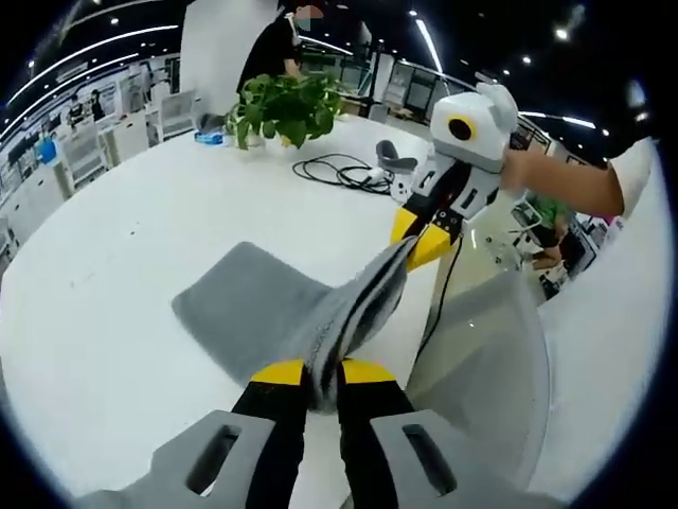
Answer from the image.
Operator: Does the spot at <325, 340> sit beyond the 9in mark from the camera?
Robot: No
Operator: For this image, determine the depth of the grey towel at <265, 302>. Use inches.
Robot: 12.6in
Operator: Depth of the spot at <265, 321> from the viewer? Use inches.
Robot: 11.8in
